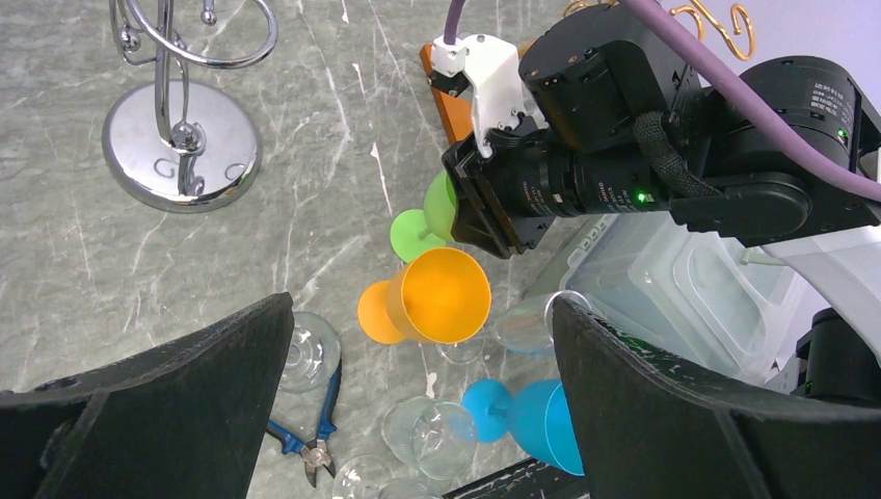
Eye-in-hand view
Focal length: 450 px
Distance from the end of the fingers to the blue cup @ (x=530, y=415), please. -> Looks like 12.3in.
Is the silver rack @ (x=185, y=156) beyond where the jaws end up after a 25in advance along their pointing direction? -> No
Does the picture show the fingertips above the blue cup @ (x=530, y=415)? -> Yes.
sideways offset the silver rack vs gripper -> Roughly 10.2in to the left.
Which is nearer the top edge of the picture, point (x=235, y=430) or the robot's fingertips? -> The robot's fingertips are closer to the top edge than point (x=235, y=430).
